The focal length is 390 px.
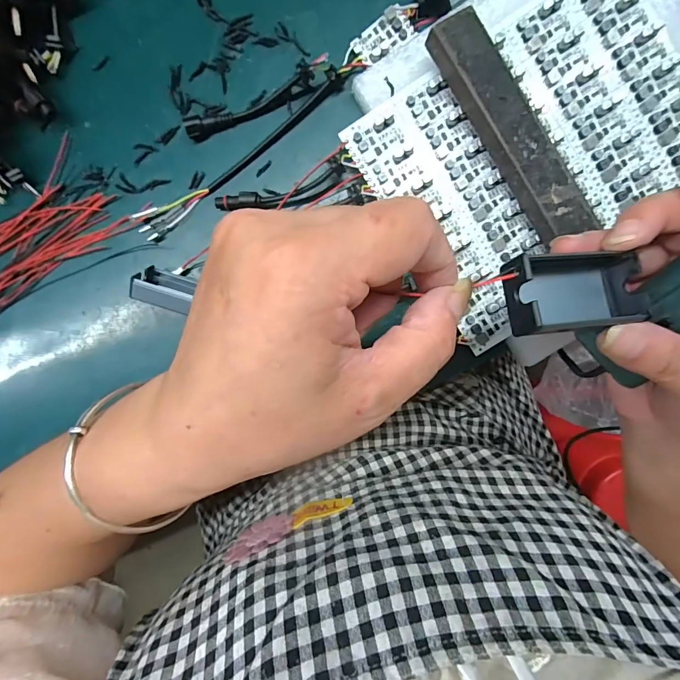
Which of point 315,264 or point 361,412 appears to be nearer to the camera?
point 315,264

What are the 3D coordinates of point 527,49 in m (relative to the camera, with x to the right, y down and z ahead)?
(0.118, -0.183, 0.244)

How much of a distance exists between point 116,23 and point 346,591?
0.372 meters

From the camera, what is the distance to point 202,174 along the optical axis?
0.276m

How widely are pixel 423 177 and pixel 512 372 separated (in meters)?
0.241

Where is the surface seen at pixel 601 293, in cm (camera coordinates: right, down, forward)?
(11.2, -2.0, 16.5)

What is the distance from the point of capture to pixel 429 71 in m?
0.248

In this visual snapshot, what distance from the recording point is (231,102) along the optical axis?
0.269 m

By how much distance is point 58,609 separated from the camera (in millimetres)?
200

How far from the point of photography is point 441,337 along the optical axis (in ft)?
0.413

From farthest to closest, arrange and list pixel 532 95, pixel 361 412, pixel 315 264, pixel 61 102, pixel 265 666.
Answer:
1. pixel 61 102
2. pixel 532 95
3. pixel 265 666
4. pixel 361 412
5. pixel 315 264

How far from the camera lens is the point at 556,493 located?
215 millimetres

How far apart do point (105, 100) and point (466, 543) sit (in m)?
0.354

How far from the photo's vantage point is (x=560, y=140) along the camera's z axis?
24.6cm

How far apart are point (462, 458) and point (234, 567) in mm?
150

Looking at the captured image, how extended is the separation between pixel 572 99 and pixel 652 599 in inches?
10.83

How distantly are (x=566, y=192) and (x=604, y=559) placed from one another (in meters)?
0.198

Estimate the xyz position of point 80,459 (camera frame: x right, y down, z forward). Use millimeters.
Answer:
(-103, 47, 153)

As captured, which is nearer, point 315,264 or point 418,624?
point 315,264

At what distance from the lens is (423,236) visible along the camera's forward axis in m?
0.112

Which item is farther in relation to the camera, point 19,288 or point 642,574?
point 19,288

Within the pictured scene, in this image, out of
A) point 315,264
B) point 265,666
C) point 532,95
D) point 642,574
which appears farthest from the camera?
point 532,95

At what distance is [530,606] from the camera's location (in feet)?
0.506
